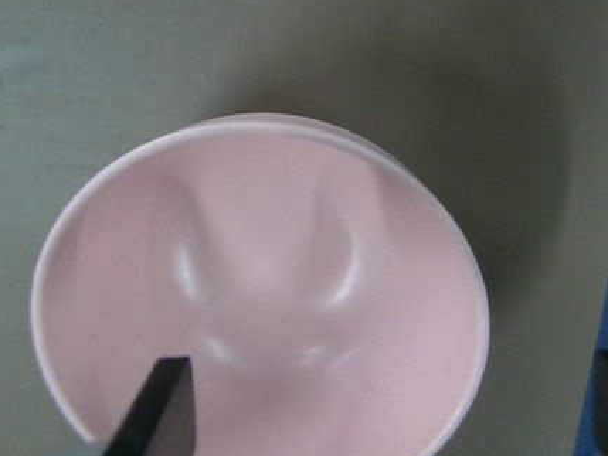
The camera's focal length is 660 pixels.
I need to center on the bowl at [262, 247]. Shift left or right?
Left for the bowl at [262, 247].
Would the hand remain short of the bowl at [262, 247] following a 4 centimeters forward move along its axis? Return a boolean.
True
